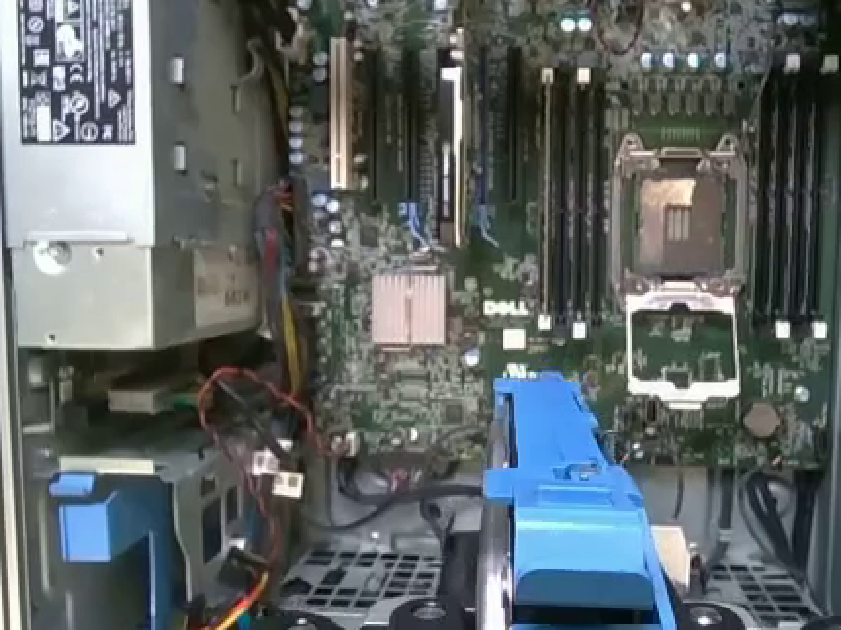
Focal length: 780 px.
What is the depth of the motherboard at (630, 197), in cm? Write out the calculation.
Real size ~ 31.3 cm
Edges: (304, 197), (836, 197)
Size in the image = 836 - 304 = 532 px
Distance from the camera = focal length * real size / size in the image = 780 * 31.3 / 532 = 45.9 cm
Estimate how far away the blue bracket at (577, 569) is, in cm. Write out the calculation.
Real size ~ 2.0 cm
Edges: (515, 576), (659, 562)
Size in the image = sqrt((659 - 515)**2 + (576 - 562)**2) = 145 px
Distance from the camera = focal length * real size / size in the image = 780 * 2.0 / 145 = 10.8 cm
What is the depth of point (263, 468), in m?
0.435
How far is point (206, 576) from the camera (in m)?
0.377
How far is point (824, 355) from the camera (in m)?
0.458
